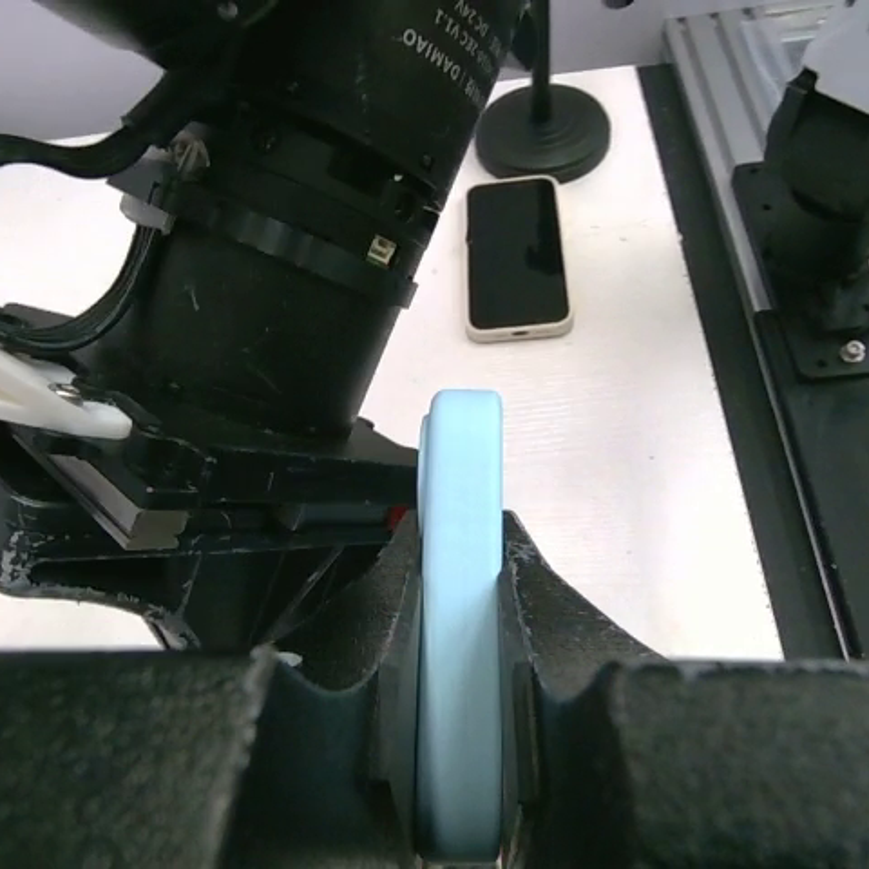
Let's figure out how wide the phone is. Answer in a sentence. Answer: For the phone, the width is 70 mm.
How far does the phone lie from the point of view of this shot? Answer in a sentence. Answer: The camera's distance to the phone comes out to 503 mm.
